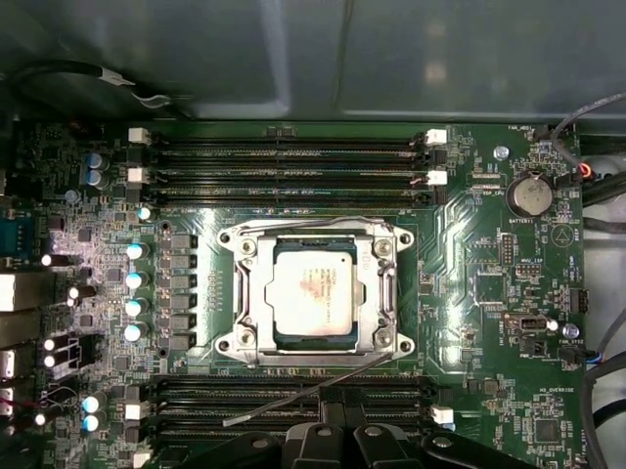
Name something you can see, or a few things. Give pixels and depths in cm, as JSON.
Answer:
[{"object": "cpu", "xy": [313, 294], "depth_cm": 19.4}, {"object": "cover", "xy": [383, 294], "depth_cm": 19.6}, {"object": "green board", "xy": [469, 323], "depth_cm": 20.2}]

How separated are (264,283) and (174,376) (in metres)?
0.07

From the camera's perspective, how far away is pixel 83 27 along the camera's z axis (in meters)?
0.13

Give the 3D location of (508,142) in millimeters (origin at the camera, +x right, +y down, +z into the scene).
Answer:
(105, -53, 207)

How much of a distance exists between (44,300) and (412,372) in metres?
0.19

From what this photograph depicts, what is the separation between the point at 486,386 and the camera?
199 mm

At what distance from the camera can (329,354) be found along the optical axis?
19.6 centimetres

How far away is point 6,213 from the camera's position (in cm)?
19.7

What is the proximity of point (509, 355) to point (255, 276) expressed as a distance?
13.9 cm

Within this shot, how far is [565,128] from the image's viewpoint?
19.7 cm

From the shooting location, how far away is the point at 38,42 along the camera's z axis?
0.14 m

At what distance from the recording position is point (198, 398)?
0.20 m

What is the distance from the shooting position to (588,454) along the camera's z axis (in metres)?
0.20

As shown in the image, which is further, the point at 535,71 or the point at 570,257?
the point at 570,257

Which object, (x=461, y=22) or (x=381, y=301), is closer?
(x=461, y=22)

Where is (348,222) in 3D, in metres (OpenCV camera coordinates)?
(0.019, -0.009, 0.203)

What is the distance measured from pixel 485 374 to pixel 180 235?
0.570ft

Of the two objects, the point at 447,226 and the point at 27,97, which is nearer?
the point at 27,97
